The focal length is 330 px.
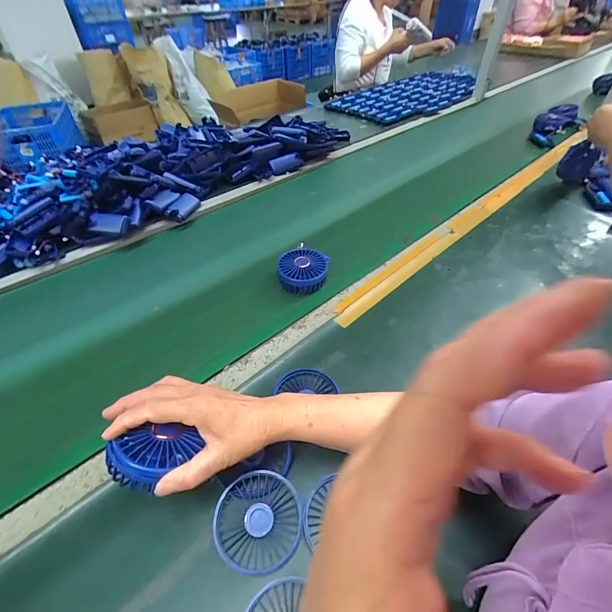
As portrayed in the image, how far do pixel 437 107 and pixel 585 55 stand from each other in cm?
131.2

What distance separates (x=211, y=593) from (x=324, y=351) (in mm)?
296

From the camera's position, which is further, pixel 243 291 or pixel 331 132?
pixel 331 132

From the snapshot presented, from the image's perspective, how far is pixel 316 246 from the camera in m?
0.74

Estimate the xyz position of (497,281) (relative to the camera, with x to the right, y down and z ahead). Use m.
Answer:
(0.343, -0.043, 0.599)

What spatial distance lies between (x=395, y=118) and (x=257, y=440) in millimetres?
1140

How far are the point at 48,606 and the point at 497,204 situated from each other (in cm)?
95.6

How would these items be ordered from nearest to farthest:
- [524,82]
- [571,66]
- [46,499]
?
[46,499] → [524,82] → [571,66]

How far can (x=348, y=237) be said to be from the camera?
2.453 feet

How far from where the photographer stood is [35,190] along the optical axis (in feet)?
2.18

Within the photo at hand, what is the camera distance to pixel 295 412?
0.33 meters

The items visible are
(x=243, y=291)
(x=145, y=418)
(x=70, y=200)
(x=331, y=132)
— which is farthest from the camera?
(x=331, y=132)

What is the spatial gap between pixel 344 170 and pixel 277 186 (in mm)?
194

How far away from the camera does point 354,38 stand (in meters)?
1.41

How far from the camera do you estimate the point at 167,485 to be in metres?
0.28

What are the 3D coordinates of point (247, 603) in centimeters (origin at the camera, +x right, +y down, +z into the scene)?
(-5.4, 27.3, 30.7)

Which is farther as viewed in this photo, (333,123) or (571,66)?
(571,66)

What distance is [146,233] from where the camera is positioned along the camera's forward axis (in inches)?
27.89

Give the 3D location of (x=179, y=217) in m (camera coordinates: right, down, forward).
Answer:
(-0.270, -0.190, 0.716)

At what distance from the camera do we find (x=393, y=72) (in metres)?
1.53

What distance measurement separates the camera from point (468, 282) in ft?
1.95

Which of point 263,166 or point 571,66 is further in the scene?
point 571,66

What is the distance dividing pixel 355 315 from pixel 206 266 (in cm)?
30.6
